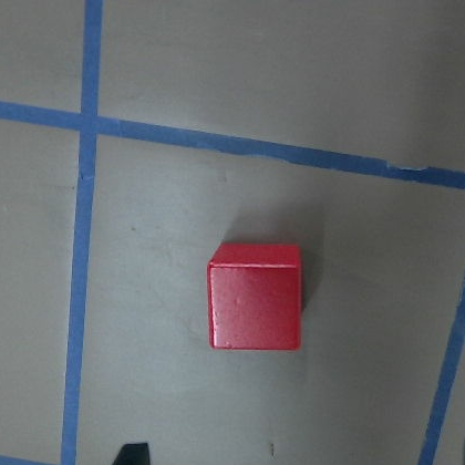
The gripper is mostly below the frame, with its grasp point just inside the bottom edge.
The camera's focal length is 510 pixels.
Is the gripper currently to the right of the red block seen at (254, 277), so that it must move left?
yes
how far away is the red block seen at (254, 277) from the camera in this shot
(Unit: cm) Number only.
26.5
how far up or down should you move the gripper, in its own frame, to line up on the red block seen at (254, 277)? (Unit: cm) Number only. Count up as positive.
4.0
